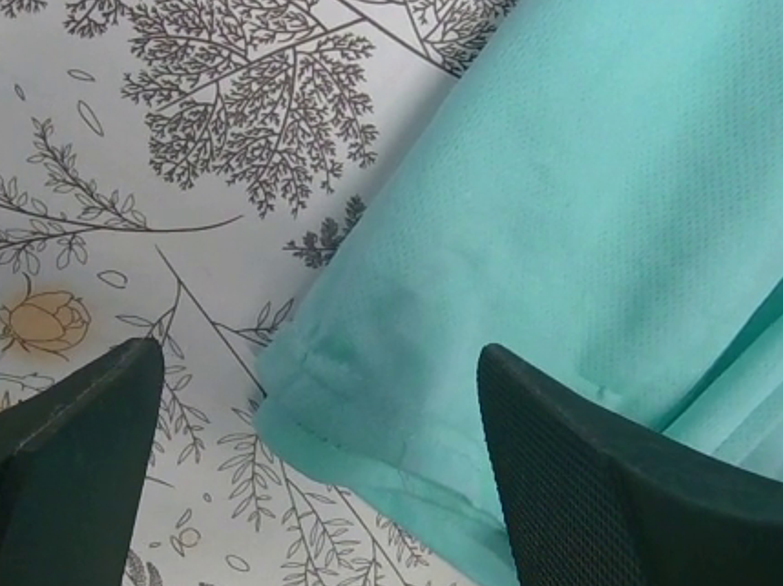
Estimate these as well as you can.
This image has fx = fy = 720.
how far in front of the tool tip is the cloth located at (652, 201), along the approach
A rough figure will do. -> 53 mm
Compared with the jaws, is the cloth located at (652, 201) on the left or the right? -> right
